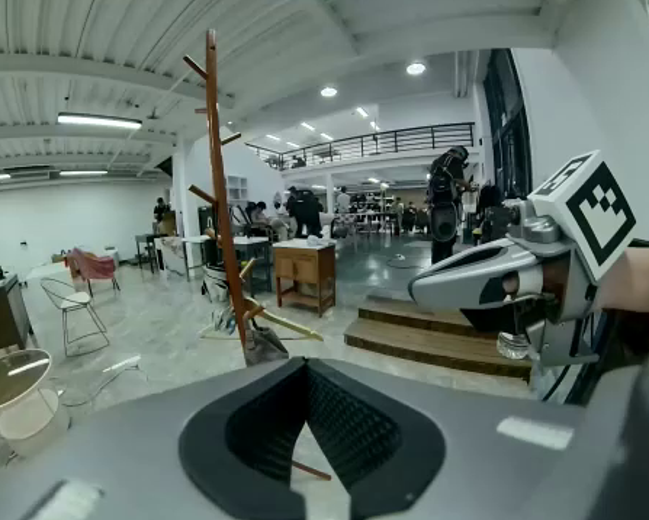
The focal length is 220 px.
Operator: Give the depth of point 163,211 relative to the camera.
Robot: 4.3 m
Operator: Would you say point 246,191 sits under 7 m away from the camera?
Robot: yep
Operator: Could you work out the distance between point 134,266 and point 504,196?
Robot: 9.3 m
